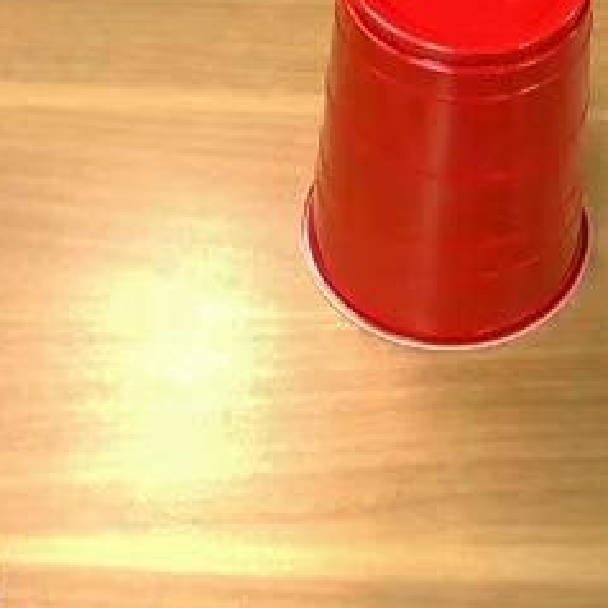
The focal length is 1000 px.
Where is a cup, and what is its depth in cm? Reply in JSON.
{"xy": [445, 233], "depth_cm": 27.6}
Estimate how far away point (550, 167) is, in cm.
27.2
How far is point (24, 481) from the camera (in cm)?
28.0
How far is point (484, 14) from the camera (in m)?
0.24
